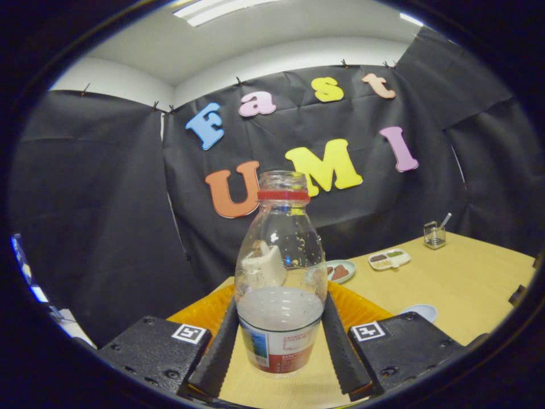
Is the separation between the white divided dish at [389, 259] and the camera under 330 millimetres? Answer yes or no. No
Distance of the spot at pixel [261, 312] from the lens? 87 millimetres
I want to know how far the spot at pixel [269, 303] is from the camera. 87 millimetres
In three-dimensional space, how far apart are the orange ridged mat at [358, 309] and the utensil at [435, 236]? 740 millimetres
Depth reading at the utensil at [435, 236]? 519 millimetres
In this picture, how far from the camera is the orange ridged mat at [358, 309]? 86 millimetres
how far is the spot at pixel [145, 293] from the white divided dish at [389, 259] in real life 1088 millimetres
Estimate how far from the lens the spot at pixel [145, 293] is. 627 millimetres
